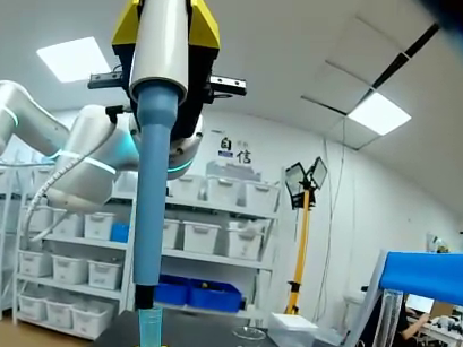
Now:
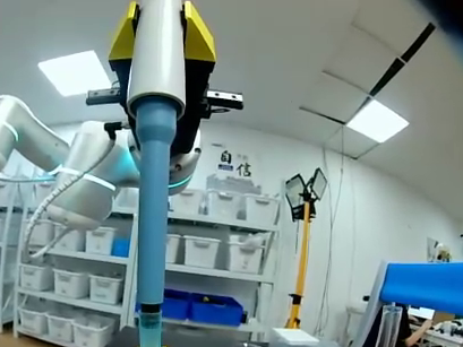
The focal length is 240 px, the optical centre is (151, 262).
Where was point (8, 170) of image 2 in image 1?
[6, 156]
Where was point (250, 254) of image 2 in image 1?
[249, 241]
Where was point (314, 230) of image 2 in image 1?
[313, 218]
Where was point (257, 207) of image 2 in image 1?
[257, 194]
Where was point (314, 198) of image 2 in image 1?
[314, 187]
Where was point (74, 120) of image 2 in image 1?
[72, 106]
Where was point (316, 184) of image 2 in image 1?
[316, 173]
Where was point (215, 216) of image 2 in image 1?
[215, 202]
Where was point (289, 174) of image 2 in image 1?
[289, 162]
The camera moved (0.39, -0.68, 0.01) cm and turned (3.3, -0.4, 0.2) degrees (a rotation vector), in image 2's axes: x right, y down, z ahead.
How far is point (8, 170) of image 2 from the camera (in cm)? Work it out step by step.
Match in image 1: (6, 156)
Lens distortion: too large to triangulate
Depth by eye ~ 272.9 cm
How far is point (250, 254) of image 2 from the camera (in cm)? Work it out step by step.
Match in image 1: (249, 241)
Lens distortion: too large to triangulate
Depth by eye ~ 176.0 cm
